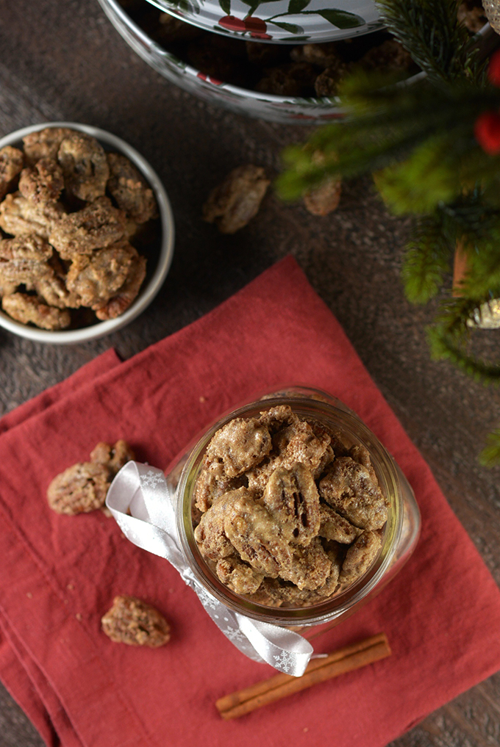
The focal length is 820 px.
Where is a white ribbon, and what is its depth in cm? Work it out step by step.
Location: (162, 539)
Edge pixels: (115, 478), (294, 675)
Span in pixels = √((294 − 115)² + (675 − 478)²) = 266 px
Real span ≈ 10.3 cm
Depth = focal length × real span ÷ span in pixels = 820 × 10.3 ÷ 266 = 31.8 cm
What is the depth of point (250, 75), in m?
0.34
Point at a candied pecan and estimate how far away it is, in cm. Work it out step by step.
Location: (256, 535)
Edge pixels: (227, 493), (298, 585)
Span in pixels = √((298 − 227)² + (585 − 493)²) = 116 px
Real span ≈ 3.7 cm
Depth = focal length × real span ÷ span in pixels = 820 × 3.7 ÷ 116 = 26.2 cm
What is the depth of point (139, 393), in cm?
36.9
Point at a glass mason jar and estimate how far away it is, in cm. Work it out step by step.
Location: (389, 487)
Edge pixels: (169, 471), (415, 543)
Span in pixels = √((415 − 169)² + (543 − 471)²) = 256 px
Real span ≈ 9.2 cm
Depth = focal length × real span ÷ span in pixels = 820 × 9.2 ÷ 256 = 29.5 cm
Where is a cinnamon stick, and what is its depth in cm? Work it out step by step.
Location: (308, 679)
Edge pixels: (218, 710), (387, 643)
Span in pixels = √((387 − 218)² + (710 − 643)²) = 182 px
Real span ≈ 7.8 cm
Depth = focal length × real span ÷ span in pixels = 820 × 7.8 ÷ 182 = 35.1 cm
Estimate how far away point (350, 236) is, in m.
0.38
